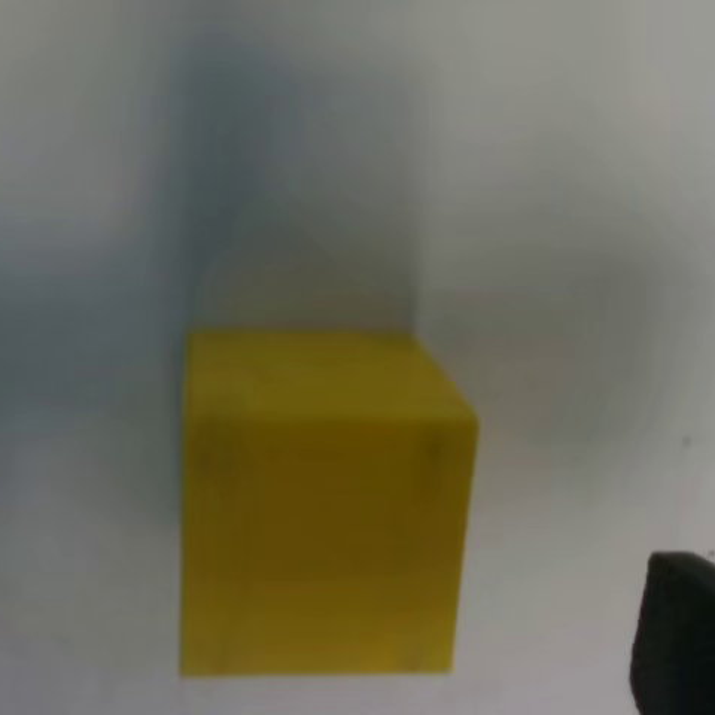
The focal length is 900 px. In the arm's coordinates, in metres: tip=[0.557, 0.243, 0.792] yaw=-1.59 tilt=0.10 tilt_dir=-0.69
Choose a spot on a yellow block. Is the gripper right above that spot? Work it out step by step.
Yellow block: at (332, 440)
Going straight down, the gripper lands at: (291, 544)
Offset right in the picture ≈ 0.006 m
Offset up in the picture ≈ 0.016 m
Picture right, in the arm's axes = (cos(yaw), sin(yaw)) = (cos(-1.59), sin(-1.59)) = (-0.019, -1.000)
Picture up, in the arm's axes = (-sin(yaw), cos(yaw)) = (1.000, -0.019)
Move = offset right × picture right + offset up × picture up = 0.006 × (-0.019, -1.000) + 0.016 × (1.000, -0.019) = (0.016, -0.006) m
New position = tip + move = (0.557, 0.243) + (0.016, -0.006) = (0.573, 0.237) m
Length of the move = √(0.016² + (-0.006)²) = 0.017 m
Lined up (within 0.02 m)? 0.017 < 0.02, so yes
